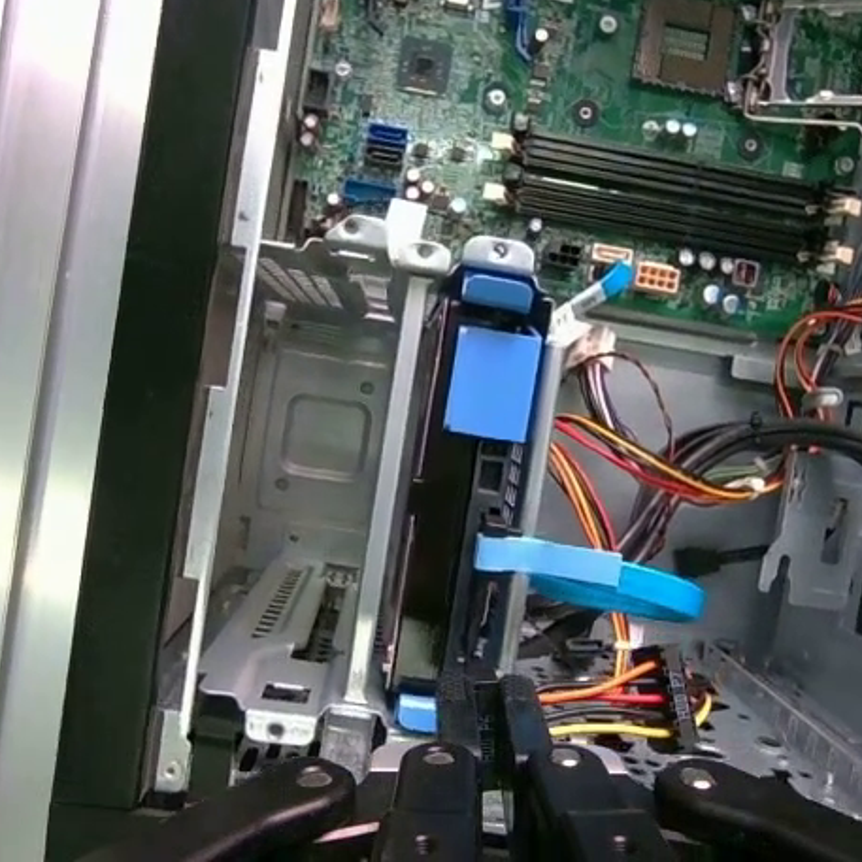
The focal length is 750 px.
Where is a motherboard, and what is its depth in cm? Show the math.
Location: (549, 99)
Edge pixels: (304, 86), (858, 153)
Size in pixels = sqrt((858 - 304)**2 + (153 - 86)**2) = 558 px
True size ~ 24.5 cm
Depth = focal length * true size / size in pixels = 750 * 24.5 / 558 = 32.9 cm
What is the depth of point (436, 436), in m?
0.19
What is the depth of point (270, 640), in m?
0.23
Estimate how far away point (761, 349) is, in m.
0.34
